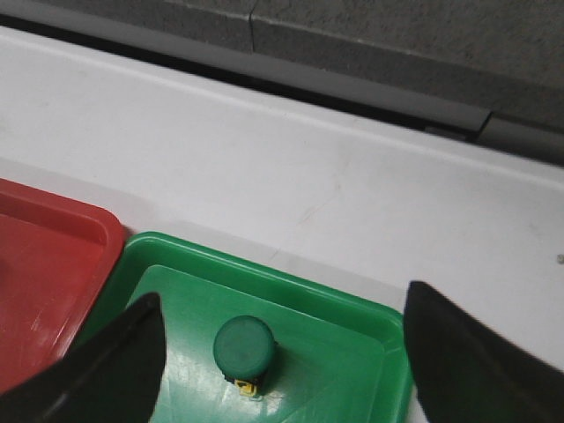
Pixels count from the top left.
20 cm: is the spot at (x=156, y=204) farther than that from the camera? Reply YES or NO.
YES

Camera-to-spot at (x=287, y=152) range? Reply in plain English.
Along the camera's viewing axis, the spot at (x=287, y=152) is 43.1 cm out.

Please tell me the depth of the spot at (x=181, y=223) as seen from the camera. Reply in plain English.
The spot at (x=181, y=223) has a depth from the camera of 39.6 cm.

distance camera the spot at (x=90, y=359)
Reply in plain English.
Along the camera's viewing axis, the spot at (x=90, y=359) is 8.1 cm out.

